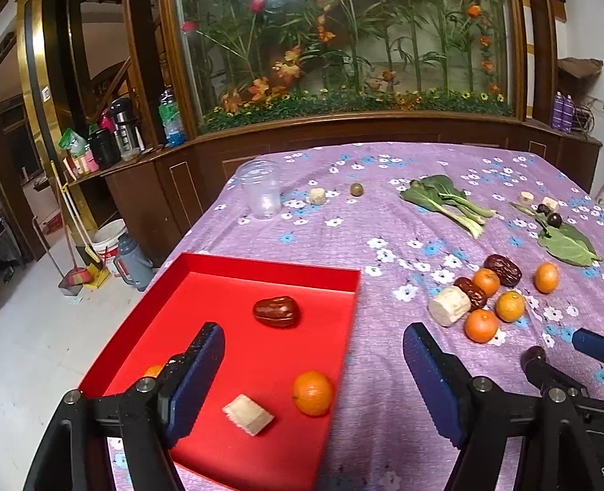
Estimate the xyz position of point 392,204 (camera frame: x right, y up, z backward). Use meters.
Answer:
(0.151, 0.068, -0.451)

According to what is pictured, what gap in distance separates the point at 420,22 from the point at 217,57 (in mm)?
1047

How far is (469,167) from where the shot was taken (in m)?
0.558

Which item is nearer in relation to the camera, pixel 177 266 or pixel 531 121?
pixel 177 266

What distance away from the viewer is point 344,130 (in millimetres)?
1277

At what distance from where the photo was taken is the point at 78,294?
1636mm

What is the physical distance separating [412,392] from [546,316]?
0.619ft

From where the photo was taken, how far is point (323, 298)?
0.310 metres

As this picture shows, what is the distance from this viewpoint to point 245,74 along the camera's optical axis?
1228mm

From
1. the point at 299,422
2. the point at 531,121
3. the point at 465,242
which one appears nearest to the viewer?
the point at 299,422

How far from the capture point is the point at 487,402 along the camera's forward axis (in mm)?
59

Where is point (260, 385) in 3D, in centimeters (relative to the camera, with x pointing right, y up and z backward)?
(-3.8, -12.4, -22.9)

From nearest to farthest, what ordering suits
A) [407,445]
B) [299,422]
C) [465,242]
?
[407,445], [299,422], [465,242]

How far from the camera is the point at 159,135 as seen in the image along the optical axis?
1.385 m

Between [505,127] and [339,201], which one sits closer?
[339,201]

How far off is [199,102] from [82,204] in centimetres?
115.2

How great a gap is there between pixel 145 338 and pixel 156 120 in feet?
4.861

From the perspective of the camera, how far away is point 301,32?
1.074 metres

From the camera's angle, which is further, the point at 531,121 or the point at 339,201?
the point at 531,121

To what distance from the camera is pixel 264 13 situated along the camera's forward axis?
3.338 feet

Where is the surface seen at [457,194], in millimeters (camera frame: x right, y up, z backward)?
(271, 90, -438)

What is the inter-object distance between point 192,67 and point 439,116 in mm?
1297

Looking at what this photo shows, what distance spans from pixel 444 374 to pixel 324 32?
144.4cm
